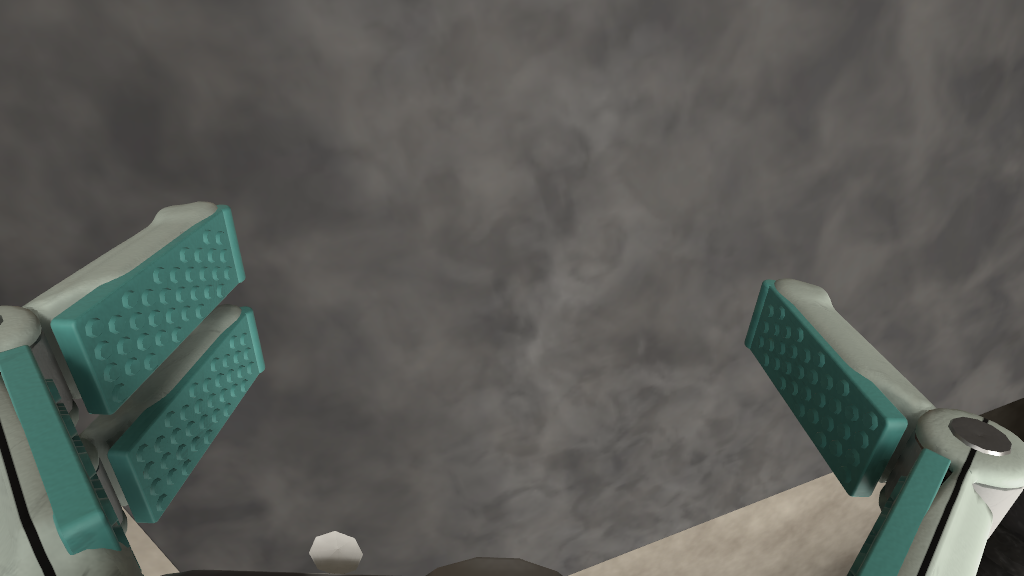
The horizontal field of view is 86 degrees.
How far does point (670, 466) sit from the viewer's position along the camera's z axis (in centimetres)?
40.2

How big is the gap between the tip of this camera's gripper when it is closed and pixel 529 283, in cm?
17.6

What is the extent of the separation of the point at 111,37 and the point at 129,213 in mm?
72

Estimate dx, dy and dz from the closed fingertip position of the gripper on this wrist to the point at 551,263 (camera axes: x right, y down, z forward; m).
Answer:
(0.024, -0.017, 0.173)

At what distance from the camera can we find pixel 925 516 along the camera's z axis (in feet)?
0.236

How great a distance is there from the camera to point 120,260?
0.309ft

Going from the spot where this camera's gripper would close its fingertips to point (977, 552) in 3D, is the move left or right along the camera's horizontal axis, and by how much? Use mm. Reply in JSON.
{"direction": "right", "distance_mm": 64}

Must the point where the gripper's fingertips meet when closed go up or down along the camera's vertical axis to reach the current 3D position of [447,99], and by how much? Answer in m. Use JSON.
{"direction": "up", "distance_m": 0.090}

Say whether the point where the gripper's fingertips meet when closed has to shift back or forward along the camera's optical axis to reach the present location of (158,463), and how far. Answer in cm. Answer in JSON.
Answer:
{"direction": "back", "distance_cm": 3.2}

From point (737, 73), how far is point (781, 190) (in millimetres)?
77

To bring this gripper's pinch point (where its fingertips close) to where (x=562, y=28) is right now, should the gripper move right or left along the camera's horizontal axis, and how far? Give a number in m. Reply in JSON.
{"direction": "right", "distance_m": 0.025}

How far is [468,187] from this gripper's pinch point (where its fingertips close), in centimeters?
15.4

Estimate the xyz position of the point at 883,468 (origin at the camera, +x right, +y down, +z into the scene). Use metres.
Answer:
(0.062, 0.030, 0.093)

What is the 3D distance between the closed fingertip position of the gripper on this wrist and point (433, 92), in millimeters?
156

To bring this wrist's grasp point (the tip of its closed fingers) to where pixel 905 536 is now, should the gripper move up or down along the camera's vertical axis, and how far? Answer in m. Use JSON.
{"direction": "down", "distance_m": 0.028}

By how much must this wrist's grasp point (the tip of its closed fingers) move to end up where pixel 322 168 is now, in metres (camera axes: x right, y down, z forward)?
(-0.086, -0.059, 0.123)

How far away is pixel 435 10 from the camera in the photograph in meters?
0.239

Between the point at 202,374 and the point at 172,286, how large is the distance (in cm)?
2.1

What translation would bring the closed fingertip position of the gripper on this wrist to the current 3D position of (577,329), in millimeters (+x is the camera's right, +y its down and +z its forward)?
(41, 22, 197)

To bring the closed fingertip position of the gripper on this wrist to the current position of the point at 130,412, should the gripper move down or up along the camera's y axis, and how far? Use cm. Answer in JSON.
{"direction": "down", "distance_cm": 1.9}
